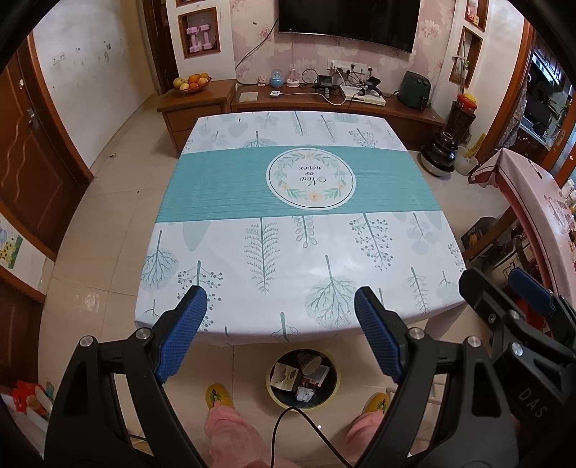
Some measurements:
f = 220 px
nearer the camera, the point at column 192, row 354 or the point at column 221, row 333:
the point at column 221, row 333
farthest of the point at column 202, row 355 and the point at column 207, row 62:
the point at column 207, row 62
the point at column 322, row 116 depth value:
0.71 m
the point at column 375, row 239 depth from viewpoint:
0.43 m
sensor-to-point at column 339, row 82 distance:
1.57 m
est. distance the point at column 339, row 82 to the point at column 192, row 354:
2.21 m
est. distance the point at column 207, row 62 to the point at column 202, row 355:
2.06 m
